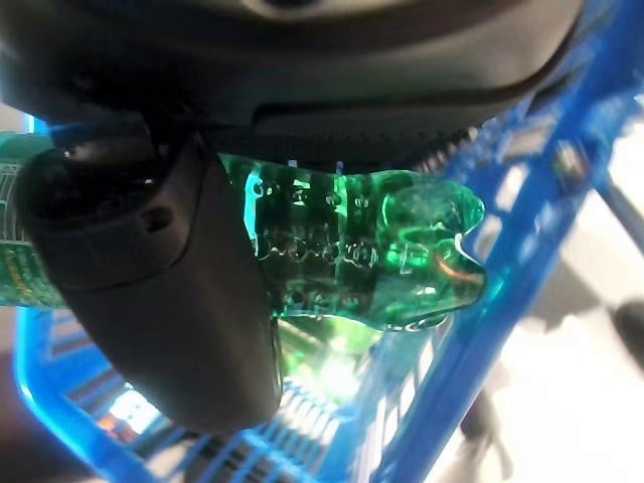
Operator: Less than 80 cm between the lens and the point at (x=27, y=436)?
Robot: yes
